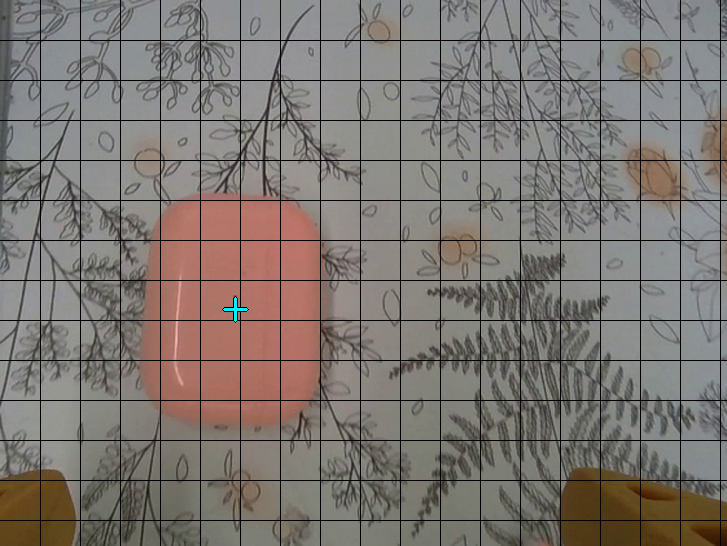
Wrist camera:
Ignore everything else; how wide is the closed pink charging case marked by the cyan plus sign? 4.4 centimetres.
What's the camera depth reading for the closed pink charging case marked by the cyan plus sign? 12.5 centimetres.
